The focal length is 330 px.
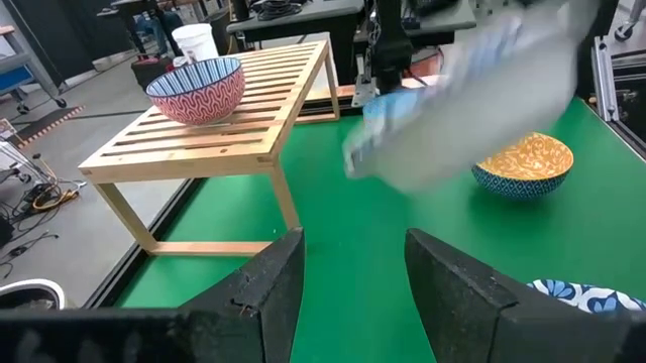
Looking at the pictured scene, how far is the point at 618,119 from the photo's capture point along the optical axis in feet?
1.78

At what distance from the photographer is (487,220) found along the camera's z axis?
0.42m

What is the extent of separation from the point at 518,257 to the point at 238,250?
35.0cm

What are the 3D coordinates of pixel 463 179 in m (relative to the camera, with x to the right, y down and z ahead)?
(0.207, -0.007, 0.490)

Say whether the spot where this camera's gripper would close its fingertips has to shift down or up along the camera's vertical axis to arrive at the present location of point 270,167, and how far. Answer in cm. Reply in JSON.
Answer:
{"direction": "up", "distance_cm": 3.7}

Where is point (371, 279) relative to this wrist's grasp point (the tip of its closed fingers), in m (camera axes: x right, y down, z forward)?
(0.044, 0.093, 0.275)

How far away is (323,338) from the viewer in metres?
0.34

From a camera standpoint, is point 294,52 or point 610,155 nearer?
point 610,155

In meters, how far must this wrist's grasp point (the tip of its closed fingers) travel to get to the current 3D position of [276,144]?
0.26

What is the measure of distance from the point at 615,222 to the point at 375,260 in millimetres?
287

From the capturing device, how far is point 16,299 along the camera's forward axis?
0.935 ft

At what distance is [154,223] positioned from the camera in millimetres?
523

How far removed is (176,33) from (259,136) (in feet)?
11.94

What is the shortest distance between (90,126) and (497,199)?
13.053 feet

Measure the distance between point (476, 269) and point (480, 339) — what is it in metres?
0.02

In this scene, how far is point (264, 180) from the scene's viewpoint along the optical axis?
58.8cm

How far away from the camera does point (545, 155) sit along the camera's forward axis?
0.45 metres

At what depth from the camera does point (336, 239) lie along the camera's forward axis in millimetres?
446

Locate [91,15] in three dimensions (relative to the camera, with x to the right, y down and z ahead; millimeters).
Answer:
(-3110, -2243, 4287)

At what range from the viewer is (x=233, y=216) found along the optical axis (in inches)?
20.75

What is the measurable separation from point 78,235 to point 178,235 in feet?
6.44

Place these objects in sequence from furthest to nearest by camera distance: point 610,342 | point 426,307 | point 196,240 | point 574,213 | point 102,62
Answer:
point 102,62 → point 196,240 → point 574,213 → point 426,307 → point 610,342

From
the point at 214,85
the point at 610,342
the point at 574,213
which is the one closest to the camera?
the point at 610,342

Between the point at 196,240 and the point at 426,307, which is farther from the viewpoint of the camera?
the point at 196,240

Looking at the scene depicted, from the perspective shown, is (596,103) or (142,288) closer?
(142,288)

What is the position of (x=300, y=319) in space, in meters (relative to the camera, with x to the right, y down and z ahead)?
(-0.028, 0.150, 0.362)

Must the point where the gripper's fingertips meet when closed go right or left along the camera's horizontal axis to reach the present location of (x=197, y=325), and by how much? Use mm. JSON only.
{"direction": "left", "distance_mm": 25}
